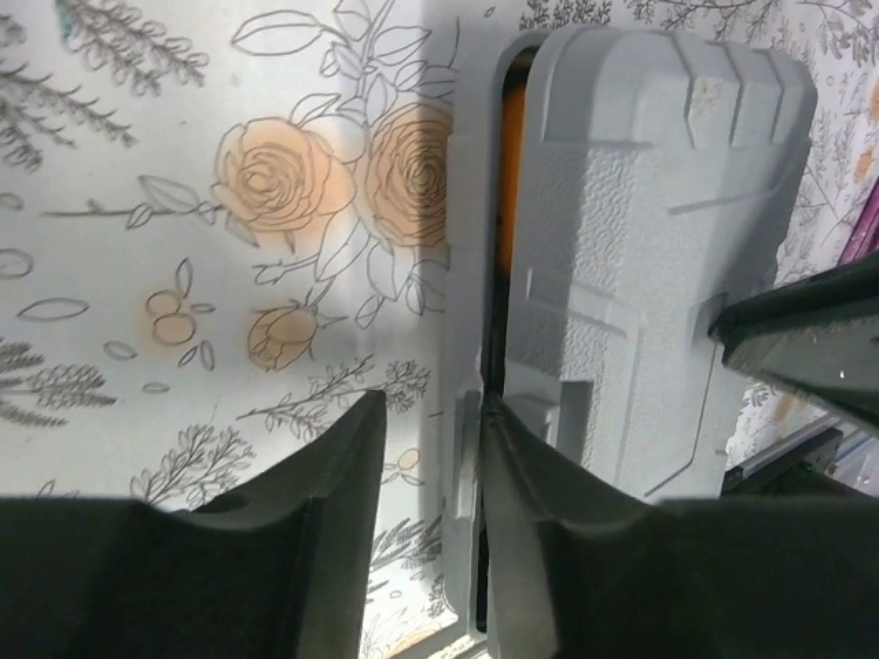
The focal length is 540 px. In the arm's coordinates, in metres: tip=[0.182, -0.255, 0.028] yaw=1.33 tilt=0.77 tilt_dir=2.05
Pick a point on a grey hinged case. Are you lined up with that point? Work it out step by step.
Grey hinged case: pixel (666, 140)
Where the gripper would land, going straight down: (393, 377)
Error right in the image ≈ 0.038 m
Error up in the image ≈ 0.070 m
Image right, in the arm's axes = (cos(yaw), sin(yaw)) = (cos(1.33), sin(1.33)) = (0.238, 0.971)
Image up, in the arm's axes = (-sin(yaw), cos(yaw)) = (-0.971, 0.238)
Move = error right × image right + error up × image up = 0.038 × (0.238, 0.971) + 0.070 × (-0.971, 0.238) = (-0.059, 0.054) m
New position = tip + move = (0.182, -0.255) + (-0.059, 0.054) = (0.123, -0.201) m
Length of the move = √((-0.059)² + 0.054²) = 0.080 m
Lined up (within 0.02 m)? 0.080 ≥ 0.02, so no
